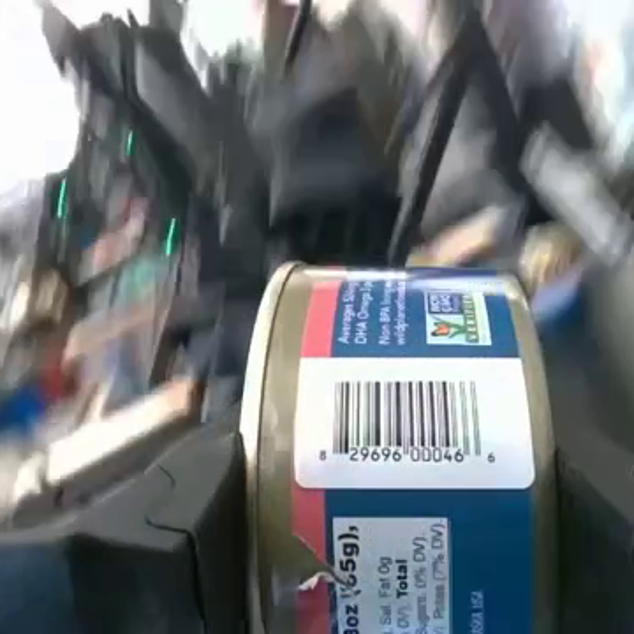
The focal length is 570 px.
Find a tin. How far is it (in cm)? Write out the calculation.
Location: (395, 407)
Endpoints: (245, 449), (552, 449)
Size in the image = 552 - 245 = 307 px
True size: about 4.5 cm
Depth = focal length * true size / size in the image = 570 * 4.5 / 307 = 8.4 cm
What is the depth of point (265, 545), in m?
0.081
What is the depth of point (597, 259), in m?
0.550
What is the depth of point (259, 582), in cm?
8.2
